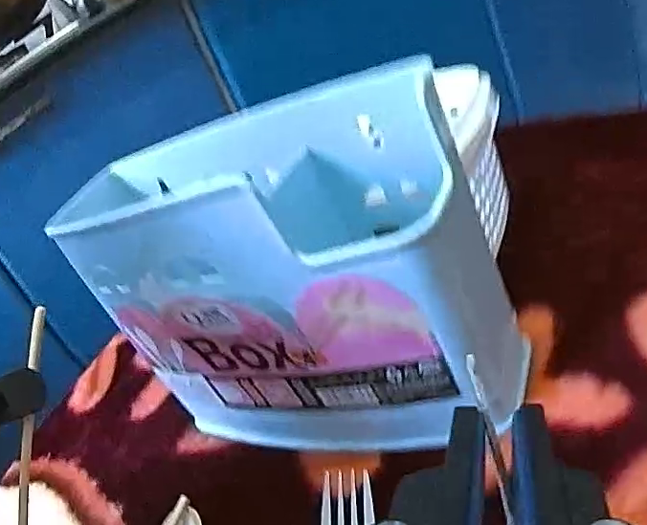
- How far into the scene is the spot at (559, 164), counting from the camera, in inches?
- ~15 in
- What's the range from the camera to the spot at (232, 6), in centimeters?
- ~73 cm
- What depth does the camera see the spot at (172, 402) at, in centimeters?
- ~36 cm
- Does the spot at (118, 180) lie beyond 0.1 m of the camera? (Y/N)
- Y
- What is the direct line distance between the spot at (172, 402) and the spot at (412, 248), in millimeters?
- ~234 mm
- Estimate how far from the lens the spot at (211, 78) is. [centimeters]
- ~76 cm
